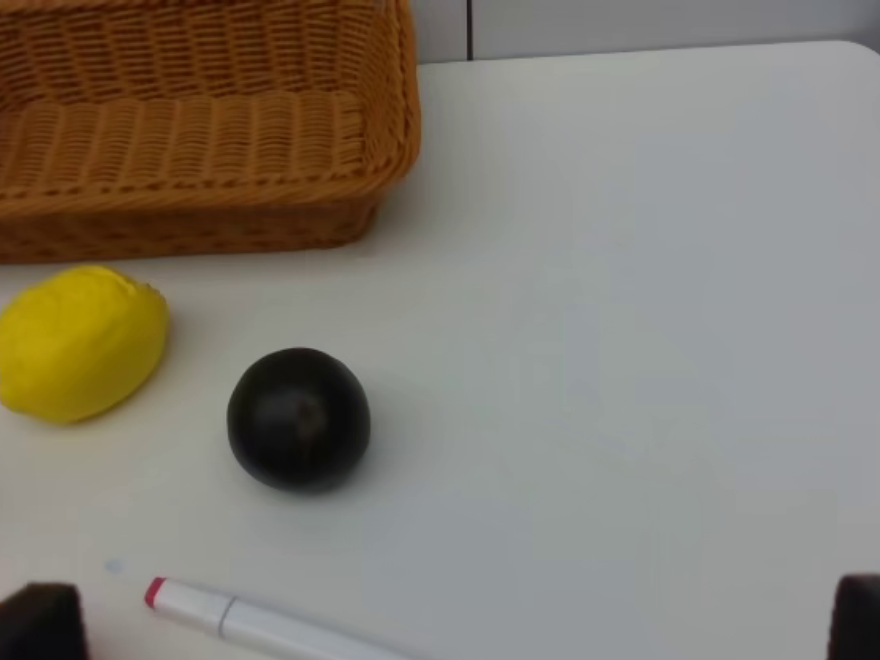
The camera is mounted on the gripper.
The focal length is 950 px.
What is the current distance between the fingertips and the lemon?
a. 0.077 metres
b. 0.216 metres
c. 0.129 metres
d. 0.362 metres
d. 0.362 metres
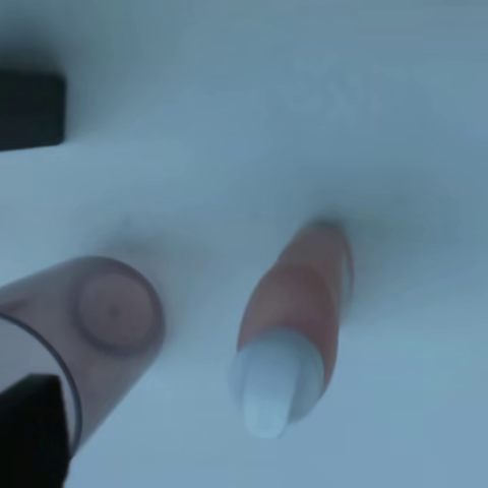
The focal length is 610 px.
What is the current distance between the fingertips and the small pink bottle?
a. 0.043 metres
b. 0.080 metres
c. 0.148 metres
a. 0.043 metres
